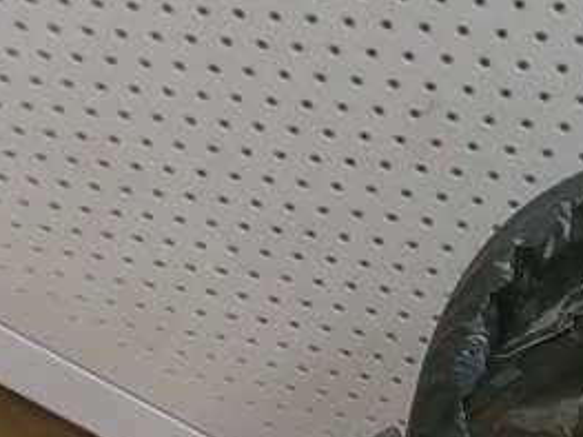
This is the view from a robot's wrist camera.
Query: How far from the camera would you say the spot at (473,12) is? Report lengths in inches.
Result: 17.6 inches
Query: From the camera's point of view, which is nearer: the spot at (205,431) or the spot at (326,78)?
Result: The spot at (326,78)
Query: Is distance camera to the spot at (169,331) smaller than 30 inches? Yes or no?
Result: Yes
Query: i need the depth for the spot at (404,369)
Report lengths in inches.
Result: 20.7 inches
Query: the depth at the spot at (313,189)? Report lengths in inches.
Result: 19.7 inches
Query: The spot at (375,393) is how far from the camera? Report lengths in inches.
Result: 21.1 inches
